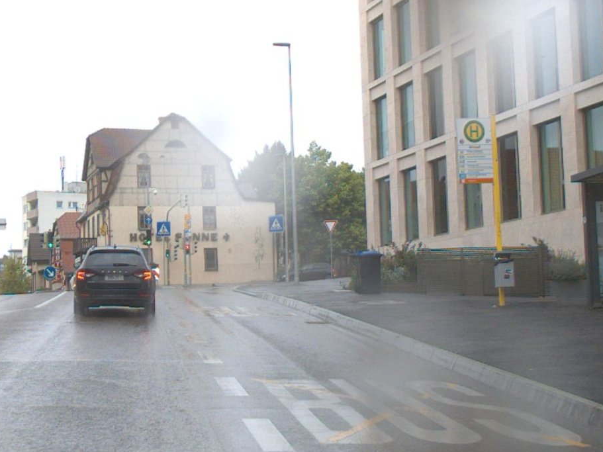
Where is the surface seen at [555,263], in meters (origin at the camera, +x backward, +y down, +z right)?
(-32.26, 1.04, 7.35)

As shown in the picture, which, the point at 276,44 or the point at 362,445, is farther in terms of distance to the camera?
the point at 276,44

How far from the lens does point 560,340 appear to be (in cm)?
1466

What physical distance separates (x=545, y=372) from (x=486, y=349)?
85.0 inches

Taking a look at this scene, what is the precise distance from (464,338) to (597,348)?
7.66ft

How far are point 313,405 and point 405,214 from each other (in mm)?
40793

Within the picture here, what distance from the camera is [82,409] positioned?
9441 millimetres

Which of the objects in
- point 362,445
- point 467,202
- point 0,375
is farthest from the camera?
point 467,202

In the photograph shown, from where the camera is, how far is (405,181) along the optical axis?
2000 inches

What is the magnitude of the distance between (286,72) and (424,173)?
907 centimetres

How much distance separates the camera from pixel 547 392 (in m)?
11.0

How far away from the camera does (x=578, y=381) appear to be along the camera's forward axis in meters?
11.1

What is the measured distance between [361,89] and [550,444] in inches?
1830

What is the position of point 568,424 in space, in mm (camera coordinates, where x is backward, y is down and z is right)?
(-9623, 1651, 2308)

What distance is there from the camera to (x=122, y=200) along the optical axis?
259 ft

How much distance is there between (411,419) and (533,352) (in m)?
4.36

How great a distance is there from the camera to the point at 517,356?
44.0 ft

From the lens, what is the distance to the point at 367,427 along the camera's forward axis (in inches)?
354

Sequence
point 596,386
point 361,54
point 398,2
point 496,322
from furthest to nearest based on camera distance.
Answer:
point 361,54 > point 398,2 > point 496,322 > point 596,386

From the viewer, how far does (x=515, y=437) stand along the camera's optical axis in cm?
868

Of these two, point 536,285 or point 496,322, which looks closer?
point 496,322

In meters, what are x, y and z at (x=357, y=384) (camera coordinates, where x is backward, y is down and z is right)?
(-11.78, 1.65, 0.61)
